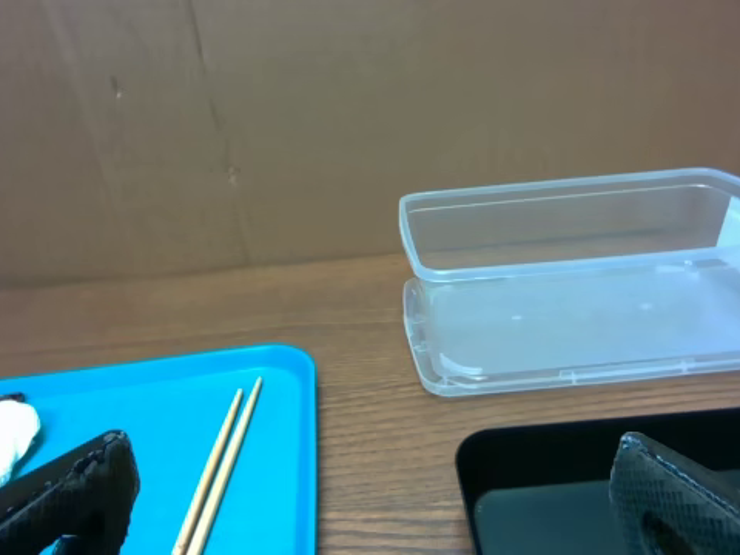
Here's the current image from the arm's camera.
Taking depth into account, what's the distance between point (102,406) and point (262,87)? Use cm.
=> The distance is about 36.3 cm.
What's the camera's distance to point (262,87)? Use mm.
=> About 554 mm from the camera.
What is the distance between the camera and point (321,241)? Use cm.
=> About 64.1 cm.
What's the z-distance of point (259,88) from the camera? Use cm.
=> Maybe 55.5 cm.
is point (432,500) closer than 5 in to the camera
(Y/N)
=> N.
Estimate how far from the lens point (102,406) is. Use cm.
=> About 41.4 cm.
